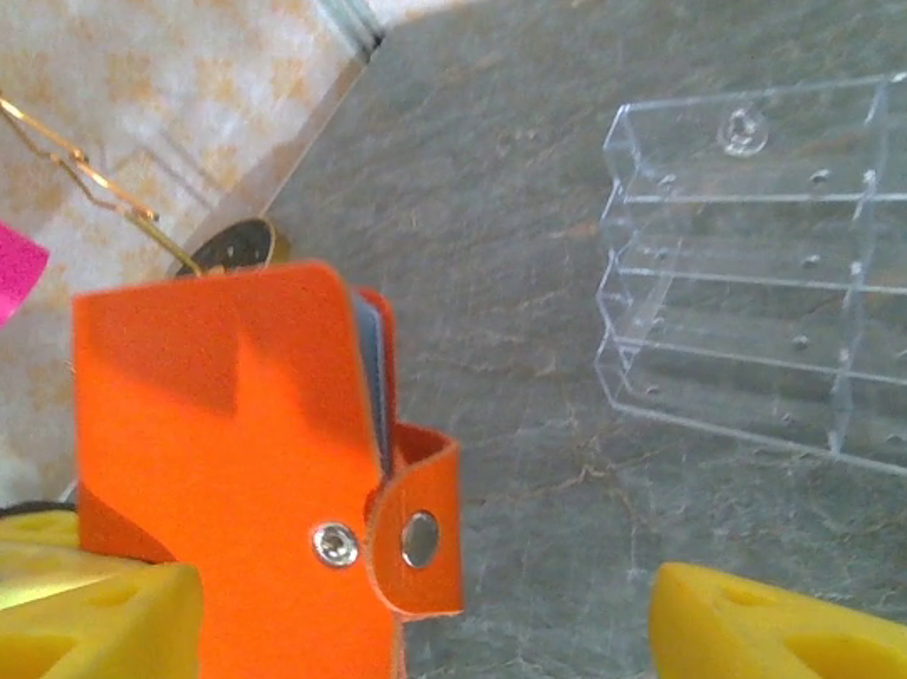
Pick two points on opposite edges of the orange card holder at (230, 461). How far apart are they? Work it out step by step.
Actual size: about 8.1 cm
Opposite edges: (79, 516), (458, 506)
Size in pixels = sqrt((458 - 79)^2 + (516 - 506)^2) = 379 px
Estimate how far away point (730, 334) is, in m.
0.288
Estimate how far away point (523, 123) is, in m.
0.506
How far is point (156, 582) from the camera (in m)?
0.082
